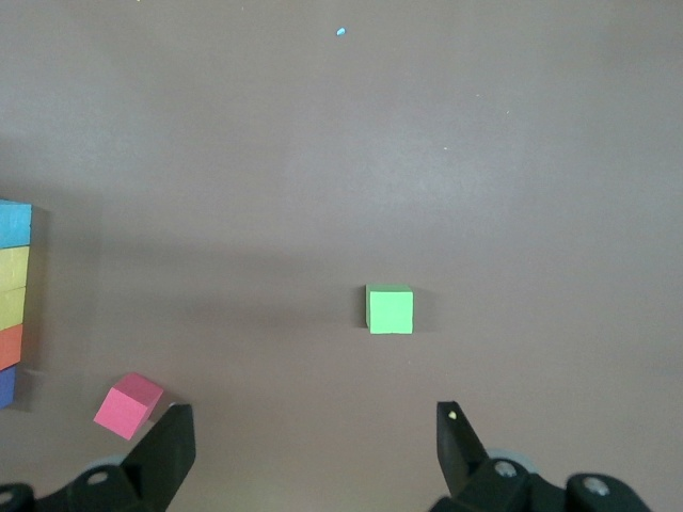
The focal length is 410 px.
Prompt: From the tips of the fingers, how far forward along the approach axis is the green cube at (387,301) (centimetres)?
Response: approx. 40.2 cm

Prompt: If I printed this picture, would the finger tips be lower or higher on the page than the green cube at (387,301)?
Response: lower

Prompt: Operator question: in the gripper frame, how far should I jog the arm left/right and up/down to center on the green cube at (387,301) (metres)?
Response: right 0.075 m and down 0.047 m

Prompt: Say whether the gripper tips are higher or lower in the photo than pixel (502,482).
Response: higher

